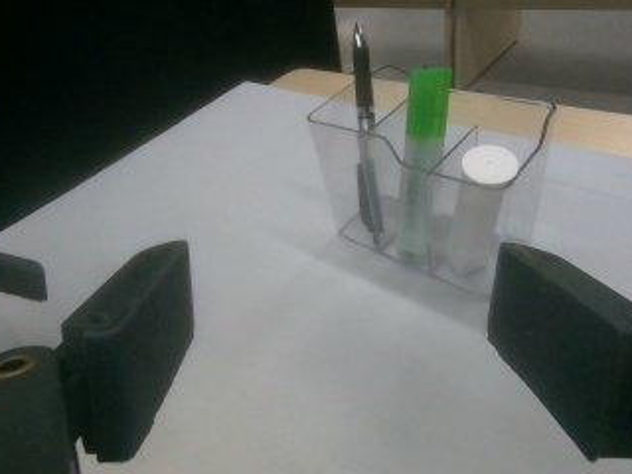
Behind pixel <241, 95>, at a greater camera distance, sits pixel <117, 127>, by 17.5 inches.
Looking through the camera, pixel <56, 119> is about 35.5 inches away.
Between pixel <95, 425> and pixel <492, 433>, the greater distance from the camera belongs to pixel <492, 433>.
The range from the camera to pixel <459, 443> is 8.3 inches.
Pixel <449, 40> sits 67.7 inches from the camera.
The real-world distance between pixel <459, 443> and pixel <95, 425> is approximately 7.6 inches.
